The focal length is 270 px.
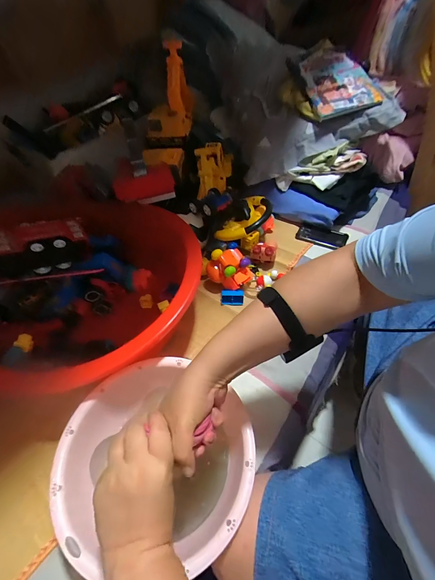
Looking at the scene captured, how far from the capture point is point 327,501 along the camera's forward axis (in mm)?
394

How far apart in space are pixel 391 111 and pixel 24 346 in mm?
1154

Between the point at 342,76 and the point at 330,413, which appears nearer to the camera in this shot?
the point at 342,76

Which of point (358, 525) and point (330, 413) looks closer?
point (358, 525)

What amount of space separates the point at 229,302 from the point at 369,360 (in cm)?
34.7

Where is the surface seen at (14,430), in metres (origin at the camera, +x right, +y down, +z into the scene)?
(-0.405, 0.280, 0.535)

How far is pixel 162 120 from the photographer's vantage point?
114.6 centimetres

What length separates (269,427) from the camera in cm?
54.6

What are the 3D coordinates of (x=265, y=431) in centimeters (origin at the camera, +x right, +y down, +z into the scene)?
(9.6, 28.5, 54.0)

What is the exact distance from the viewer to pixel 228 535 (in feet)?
1.196

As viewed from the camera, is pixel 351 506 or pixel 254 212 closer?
pixel 351 506

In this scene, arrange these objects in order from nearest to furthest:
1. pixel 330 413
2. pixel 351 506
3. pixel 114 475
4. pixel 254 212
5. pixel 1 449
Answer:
pixel 114 475
pixel 351 506
pixel 1 449
pixel 254 212
pixel 330 413

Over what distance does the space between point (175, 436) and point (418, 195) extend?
113.2cm

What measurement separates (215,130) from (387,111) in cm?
59.9

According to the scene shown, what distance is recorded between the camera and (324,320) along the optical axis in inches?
13.74

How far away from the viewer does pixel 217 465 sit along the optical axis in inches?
18.72

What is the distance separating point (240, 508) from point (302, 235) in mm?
696

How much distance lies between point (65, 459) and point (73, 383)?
113 millimetres

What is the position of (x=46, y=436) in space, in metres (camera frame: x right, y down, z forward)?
(-0.338, 0.291, 0.532)

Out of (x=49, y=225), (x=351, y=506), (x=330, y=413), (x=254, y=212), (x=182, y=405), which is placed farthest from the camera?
(x=330, y=413)

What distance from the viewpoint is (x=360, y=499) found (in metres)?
0.389

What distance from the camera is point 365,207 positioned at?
886 millimetres

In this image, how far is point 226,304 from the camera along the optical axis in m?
0.707
